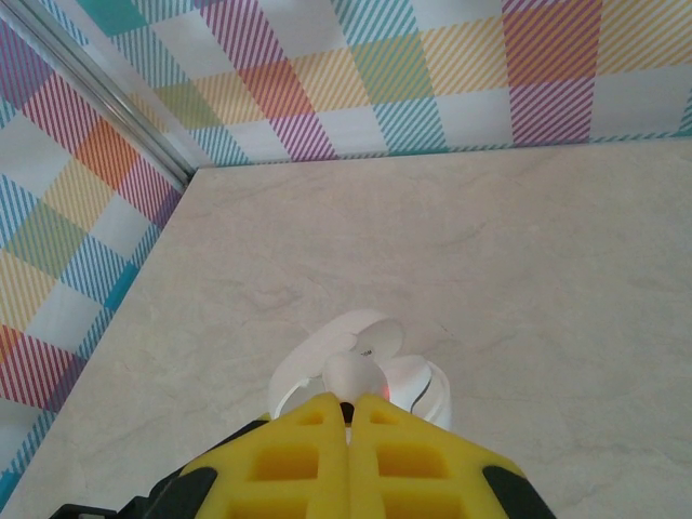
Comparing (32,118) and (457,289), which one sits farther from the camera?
(32,118)

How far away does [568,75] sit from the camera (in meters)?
0.461

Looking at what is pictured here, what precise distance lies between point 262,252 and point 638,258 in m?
0.453

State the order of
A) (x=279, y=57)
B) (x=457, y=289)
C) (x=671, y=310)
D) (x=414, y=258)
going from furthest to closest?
1. (x=279, y=57)
2. (x=414, y=258)
3. (x=457, y=289)
4. (x=671, y=310)

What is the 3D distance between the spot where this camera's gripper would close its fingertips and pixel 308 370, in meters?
0.041

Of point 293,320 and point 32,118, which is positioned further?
point 32,118

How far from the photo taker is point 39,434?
2.070 ft

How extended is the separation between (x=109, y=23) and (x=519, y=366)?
67.5cm

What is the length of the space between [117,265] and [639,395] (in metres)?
0.752

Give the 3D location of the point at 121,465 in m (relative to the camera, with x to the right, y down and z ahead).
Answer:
(-0.266, 0.248, 0.510)

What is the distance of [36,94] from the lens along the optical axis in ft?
1.995

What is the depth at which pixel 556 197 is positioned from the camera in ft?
1.582

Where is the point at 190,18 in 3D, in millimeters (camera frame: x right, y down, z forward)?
(-192, -309, 538)

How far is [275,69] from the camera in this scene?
0.570 meters

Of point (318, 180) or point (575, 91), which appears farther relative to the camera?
point (318, 180)

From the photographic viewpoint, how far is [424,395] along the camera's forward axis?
115mm

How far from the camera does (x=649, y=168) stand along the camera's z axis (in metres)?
0.459

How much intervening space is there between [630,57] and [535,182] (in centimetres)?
15.0

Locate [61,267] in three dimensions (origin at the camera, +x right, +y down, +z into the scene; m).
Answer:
(-0.431, 0.010, 0.649)

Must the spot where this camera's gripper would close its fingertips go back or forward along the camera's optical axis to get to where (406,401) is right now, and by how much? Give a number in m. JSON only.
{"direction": "forward", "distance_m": 0.018}

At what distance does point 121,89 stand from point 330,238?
1.441 ft

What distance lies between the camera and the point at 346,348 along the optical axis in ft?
0.404

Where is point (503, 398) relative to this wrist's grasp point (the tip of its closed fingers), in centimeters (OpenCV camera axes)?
(14.9, 9.2, 29.8)

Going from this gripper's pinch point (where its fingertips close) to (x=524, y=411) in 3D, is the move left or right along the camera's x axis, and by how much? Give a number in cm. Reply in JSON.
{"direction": "right", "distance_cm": 16.4}

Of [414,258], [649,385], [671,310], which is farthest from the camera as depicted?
[414,258]

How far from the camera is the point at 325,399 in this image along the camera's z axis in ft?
0.291

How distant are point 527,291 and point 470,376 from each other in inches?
4.23
